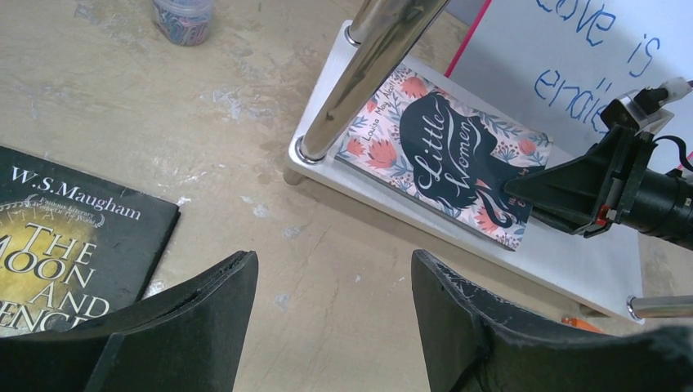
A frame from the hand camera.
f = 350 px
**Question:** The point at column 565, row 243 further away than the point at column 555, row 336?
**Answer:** Yes.

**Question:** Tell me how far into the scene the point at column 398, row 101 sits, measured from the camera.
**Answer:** 35.1 cm.

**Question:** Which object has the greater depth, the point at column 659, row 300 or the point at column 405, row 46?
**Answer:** The point at column 659, row 300.

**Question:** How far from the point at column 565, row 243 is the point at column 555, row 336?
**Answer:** 43.7 cm.

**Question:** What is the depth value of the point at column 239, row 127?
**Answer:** 37.2 cm.

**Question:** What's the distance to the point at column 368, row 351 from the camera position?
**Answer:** 35.7 cm.

